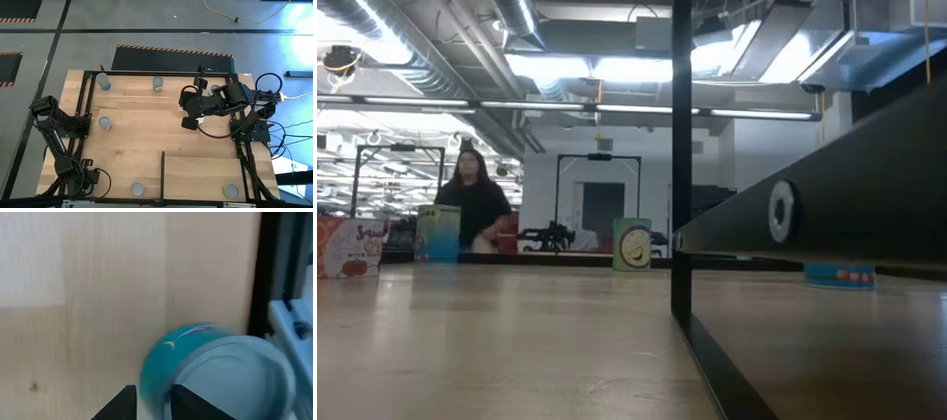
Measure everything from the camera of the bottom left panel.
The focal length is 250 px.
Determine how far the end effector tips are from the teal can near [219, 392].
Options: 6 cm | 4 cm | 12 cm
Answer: 4 cm
